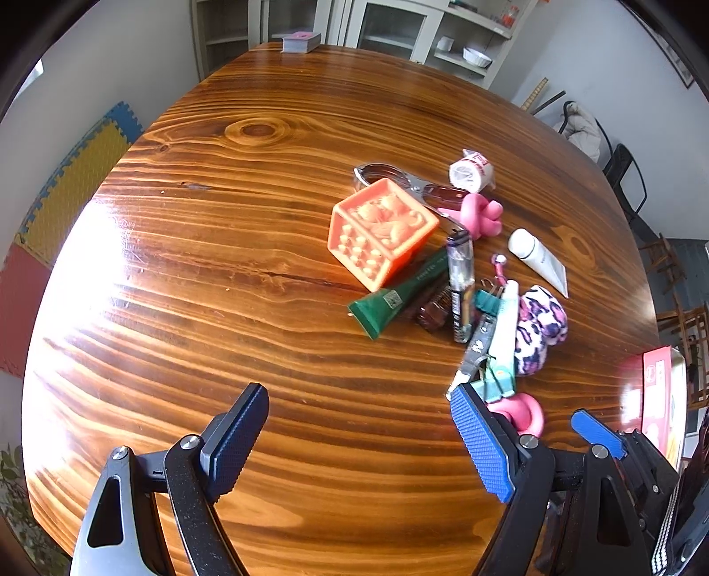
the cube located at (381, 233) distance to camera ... 16.4 cm
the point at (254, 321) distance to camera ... 18.4 cm
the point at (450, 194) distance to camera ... 24.2 cm
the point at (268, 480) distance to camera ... 15.0 cm
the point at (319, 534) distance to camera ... 14.2 cm
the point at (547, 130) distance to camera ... 44.2 cm
